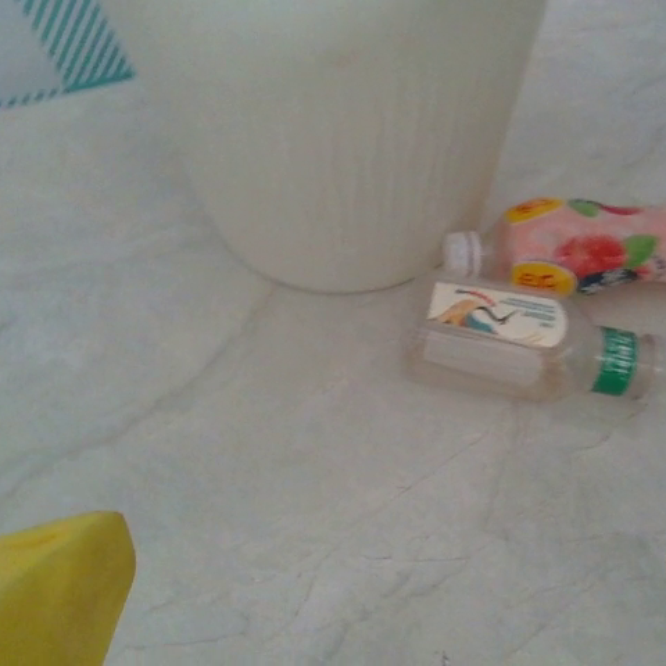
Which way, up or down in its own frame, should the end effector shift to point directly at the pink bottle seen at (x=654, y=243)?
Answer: In gripper coordinates, pointing straight at the pink bottle seen at (x=654, y=243) requires the gripper to move down.
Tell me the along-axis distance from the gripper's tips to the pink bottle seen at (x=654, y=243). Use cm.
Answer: Looks like 26.1 cm.
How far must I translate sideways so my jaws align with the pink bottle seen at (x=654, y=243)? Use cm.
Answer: Roughly 16.1 cm to the right for the pink bottle seen at (x=654, y=243).
